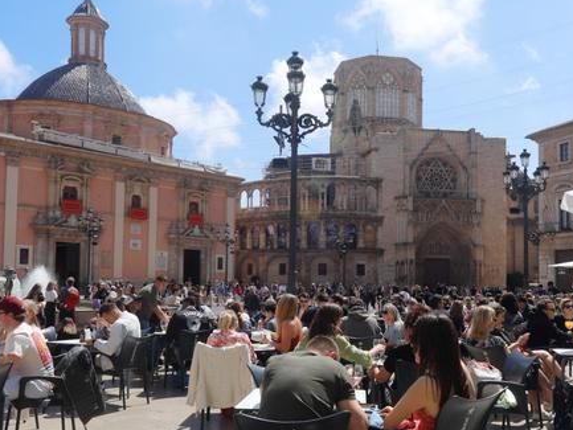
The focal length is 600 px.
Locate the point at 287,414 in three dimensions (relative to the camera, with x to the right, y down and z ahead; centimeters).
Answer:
(1, 100, 296)

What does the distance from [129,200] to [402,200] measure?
1839cm

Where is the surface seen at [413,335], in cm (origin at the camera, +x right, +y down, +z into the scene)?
(68, 64, 318)

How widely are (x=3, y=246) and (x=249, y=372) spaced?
87.8ft

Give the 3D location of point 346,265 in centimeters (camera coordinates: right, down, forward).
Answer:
(411, 346, 4105)

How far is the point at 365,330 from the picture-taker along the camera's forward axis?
8.36 metres

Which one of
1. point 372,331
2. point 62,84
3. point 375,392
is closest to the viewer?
point 375,392

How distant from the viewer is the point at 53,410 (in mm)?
6977

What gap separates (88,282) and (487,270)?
87.8 feet

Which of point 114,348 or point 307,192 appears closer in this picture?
point 114,348

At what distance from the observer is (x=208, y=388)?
597cm

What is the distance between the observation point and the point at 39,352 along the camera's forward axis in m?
5.33

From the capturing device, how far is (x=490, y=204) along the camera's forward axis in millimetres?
43257

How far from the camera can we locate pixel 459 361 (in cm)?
320

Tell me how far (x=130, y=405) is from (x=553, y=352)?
193 inches

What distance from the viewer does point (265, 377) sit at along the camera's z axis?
313 centimetres

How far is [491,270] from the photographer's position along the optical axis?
1666 inches

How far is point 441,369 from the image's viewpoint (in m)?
3.17

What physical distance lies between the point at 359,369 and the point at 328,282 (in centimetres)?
3173

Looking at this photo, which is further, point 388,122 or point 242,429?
point 388,122

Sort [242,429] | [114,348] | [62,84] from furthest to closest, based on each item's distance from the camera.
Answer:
[62,84] → [114,348] → [242,429]

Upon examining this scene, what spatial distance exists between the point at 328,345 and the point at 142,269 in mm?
30992

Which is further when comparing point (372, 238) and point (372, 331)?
point (372, 238)
